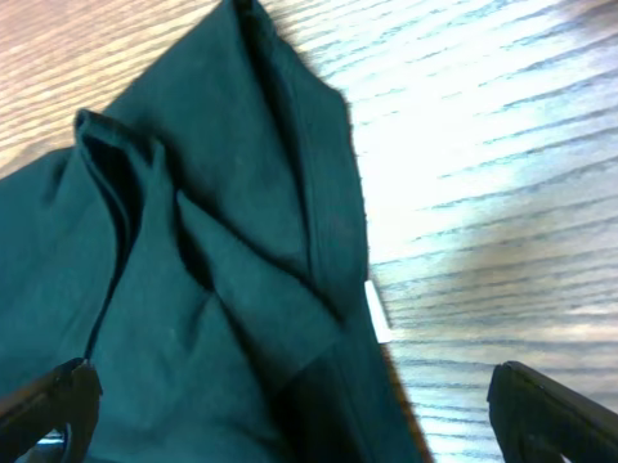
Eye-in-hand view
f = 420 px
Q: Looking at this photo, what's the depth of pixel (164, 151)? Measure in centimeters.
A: Maybe 19.0 centimeters.
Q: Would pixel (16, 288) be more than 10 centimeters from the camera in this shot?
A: Yes
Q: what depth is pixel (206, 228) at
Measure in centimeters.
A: Estimated at 18.5 centimeters.
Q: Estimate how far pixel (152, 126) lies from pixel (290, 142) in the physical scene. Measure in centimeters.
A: Just about 6.9 centimeters.
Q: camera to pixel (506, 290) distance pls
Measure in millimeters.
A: Roughly 159 millimeters from the viewpoint.
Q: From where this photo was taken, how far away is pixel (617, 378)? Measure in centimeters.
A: Estimated at 15.0 centimeters.
